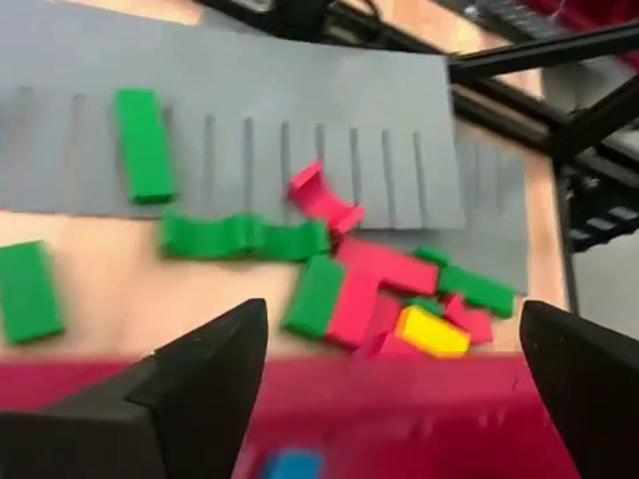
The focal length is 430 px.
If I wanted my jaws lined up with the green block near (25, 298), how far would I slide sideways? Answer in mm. I'd say 213 millimeters left.
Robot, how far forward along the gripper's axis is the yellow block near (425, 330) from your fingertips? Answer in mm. About 211 millimeters along the axis.
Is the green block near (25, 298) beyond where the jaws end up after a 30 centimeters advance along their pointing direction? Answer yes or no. No
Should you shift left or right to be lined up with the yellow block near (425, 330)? Right.
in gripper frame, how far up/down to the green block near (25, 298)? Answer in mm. The up/down move of the end effector in its own frame that lines it up with the green block near (25, 298) is 65 millimeters down.
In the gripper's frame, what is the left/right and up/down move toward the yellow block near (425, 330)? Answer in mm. It's 45 millimeters right and 132 millimeters down in the gripper's frame.
